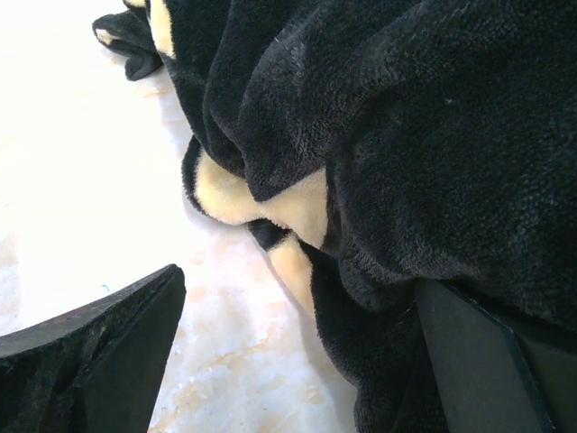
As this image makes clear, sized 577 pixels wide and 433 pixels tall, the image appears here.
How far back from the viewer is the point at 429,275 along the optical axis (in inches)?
4.03

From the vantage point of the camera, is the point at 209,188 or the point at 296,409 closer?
the point at 296,409

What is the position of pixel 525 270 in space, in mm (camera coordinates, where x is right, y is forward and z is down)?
(47, 74, 11)

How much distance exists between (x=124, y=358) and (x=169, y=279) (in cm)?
3.5

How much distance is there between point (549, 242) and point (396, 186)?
0.132 ft

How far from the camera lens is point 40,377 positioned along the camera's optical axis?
0.232 feet

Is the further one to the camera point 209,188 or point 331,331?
point 209,188

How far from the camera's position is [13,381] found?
0.212 ft

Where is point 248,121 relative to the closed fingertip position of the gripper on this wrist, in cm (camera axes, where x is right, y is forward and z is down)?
(-2.1, 0.6, -5.9)

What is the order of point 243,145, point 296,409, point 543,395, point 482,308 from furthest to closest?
1. point 296,409
2. point 243,145
3. point 482,308
4. point 543,395

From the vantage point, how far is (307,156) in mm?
142

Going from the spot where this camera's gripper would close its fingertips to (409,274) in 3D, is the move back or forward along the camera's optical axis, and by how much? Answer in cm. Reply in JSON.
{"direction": "back", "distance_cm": 4.0}

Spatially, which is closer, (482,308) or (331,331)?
(482,308)

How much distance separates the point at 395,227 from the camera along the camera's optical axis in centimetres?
10.4

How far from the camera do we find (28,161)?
0.921ft

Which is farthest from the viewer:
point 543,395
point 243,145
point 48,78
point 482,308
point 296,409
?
point 48,78

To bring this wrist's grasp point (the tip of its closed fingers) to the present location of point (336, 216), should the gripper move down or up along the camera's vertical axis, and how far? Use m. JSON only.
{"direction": "up", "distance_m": 0.022}

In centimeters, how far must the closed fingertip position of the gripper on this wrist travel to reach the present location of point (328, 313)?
4.4

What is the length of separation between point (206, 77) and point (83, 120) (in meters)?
0.161

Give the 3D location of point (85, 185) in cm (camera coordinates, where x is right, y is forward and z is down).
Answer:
(-13.5, 26.7, -2.1)

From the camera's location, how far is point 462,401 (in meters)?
0.101

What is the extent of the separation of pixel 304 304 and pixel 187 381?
0.228 ft

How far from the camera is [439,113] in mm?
91

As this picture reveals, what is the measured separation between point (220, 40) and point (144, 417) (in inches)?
5.96

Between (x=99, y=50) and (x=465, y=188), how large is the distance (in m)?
0.360

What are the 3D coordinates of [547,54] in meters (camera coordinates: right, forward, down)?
(0.050, 0.071, -0.031)

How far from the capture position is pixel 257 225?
8.99 inches
